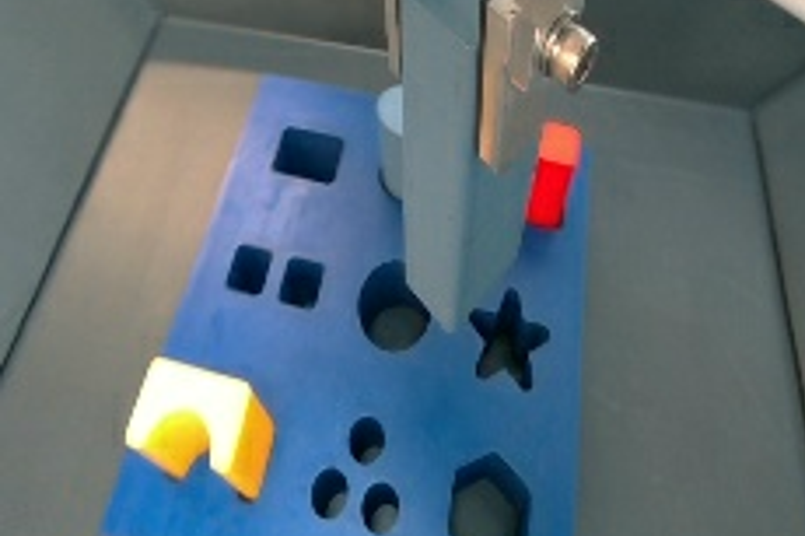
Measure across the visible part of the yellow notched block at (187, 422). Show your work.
Real size: about 6.5 cm
Endpoints: (133, 407), (271, 447)
Size in the image = sqrt((271 - 133)^2 + (447 - 407)^2) = 144 px
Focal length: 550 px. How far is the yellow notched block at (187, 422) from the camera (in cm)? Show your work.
Depth = focal length * real size / size in the image = 550 * 6.5 / 144 = 24.8 cm
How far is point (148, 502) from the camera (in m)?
0.270
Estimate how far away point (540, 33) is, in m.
0.114
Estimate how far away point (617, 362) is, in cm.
35.4
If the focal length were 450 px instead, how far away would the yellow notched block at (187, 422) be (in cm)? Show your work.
Depth = focal length * real size / size in the image = 450 * 6.5 / 144 = 20.3 cm
